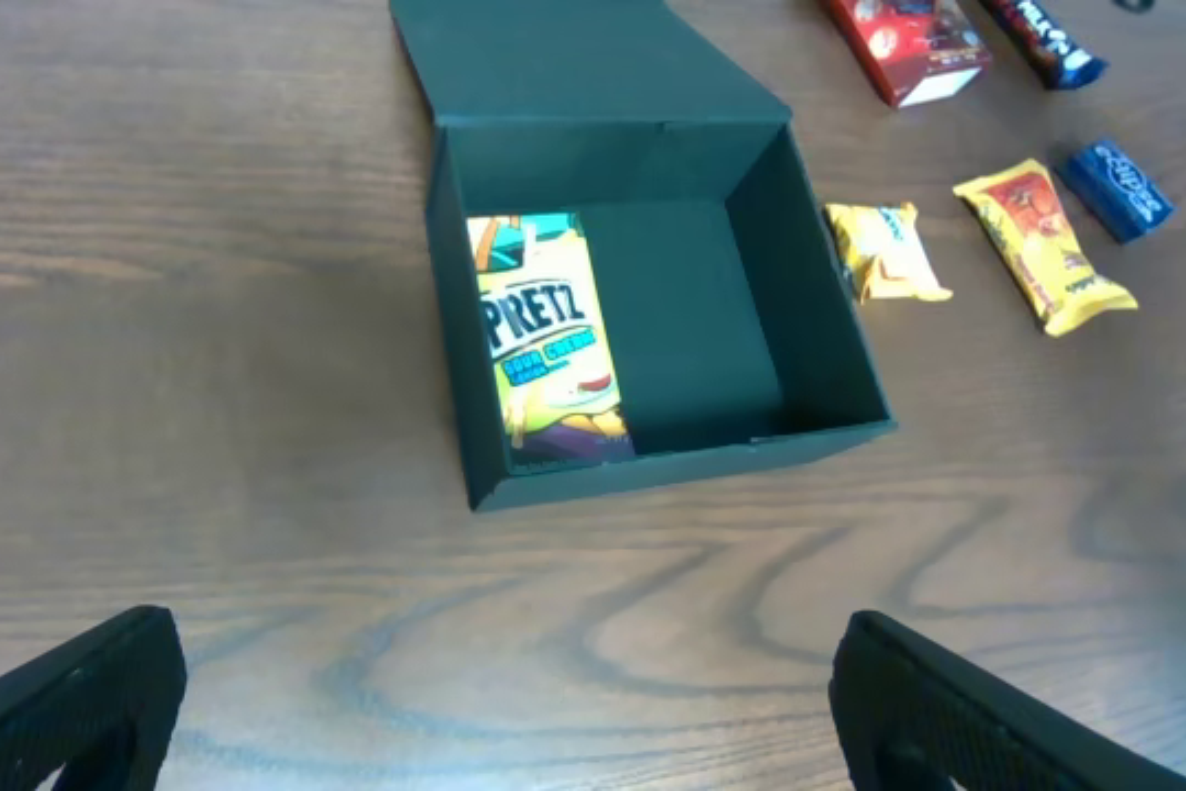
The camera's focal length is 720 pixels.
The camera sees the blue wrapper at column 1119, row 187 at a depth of 51 centimeters.
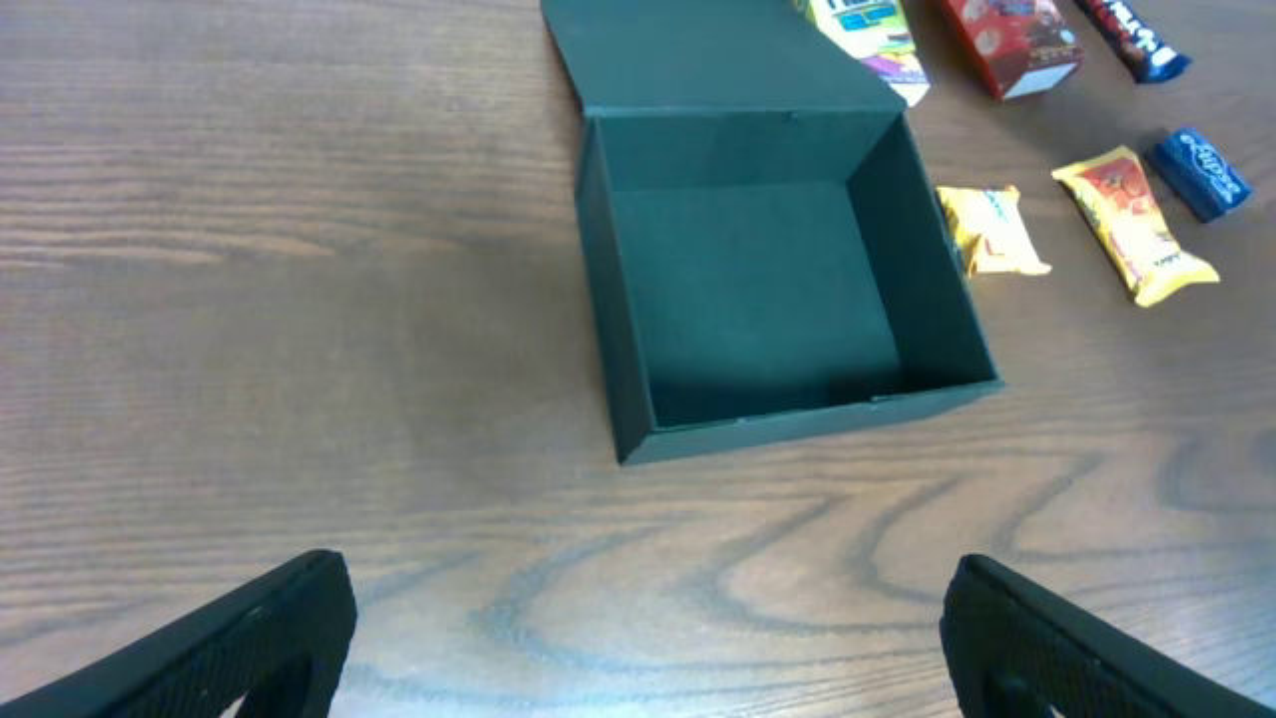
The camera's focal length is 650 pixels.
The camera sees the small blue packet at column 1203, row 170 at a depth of 51 centimeters.
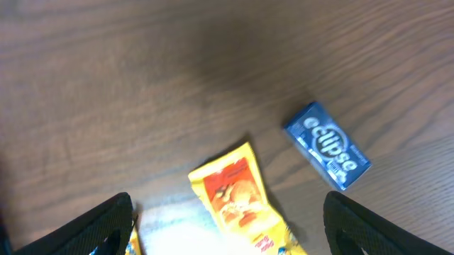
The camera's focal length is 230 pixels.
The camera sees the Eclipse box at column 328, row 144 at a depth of 21 centimeters.
